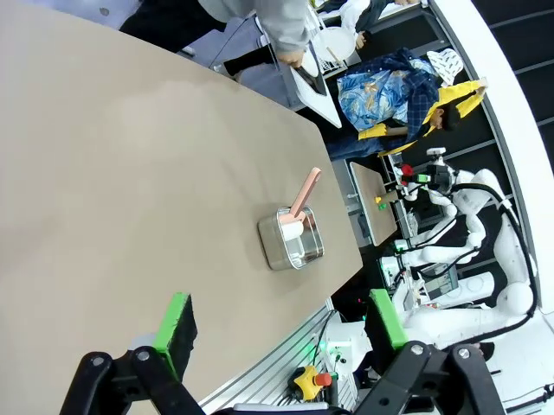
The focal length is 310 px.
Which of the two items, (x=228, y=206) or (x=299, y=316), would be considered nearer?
(x=228, y=206)

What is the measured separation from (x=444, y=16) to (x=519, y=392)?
16.324ft

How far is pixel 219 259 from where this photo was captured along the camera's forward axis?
0.50 metres

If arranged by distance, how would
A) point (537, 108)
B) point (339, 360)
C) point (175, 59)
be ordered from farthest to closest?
point (537, 108), point (339, 360), point (175, 59)

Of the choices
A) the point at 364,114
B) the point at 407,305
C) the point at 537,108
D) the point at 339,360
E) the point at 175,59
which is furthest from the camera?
the point at 537,108

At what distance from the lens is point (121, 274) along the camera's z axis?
337 millimetres

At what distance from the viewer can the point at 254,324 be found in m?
0.52

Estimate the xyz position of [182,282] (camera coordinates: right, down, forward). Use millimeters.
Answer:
(-130, 98, 417)

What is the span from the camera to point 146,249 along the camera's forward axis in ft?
1.25

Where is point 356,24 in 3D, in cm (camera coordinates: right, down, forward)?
(54.1, -126.8, 181.7)

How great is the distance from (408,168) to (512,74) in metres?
2.17

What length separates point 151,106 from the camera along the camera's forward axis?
463mm

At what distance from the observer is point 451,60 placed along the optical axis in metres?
1.43

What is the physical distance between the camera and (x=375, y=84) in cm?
169.5

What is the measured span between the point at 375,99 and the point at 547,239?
364.1 centimetres

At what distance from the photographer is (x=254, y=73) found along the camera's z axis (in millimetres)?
2445

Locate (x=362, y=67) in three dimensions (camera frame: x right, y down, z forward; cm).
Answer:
(54.0, -91.1, 178.0)

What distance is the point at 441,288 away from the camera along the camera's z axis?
9.272 feet

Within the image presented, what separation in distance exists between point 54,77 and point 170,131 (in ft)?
0.70

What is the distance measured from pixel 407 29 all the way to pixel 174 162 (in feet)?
16.13

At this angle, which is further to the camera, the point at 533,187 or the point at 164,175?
the point at 533,187

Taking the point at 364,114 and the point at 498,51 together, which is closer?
the point at 364,114

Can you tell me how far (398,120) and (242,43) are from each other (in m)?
1.69
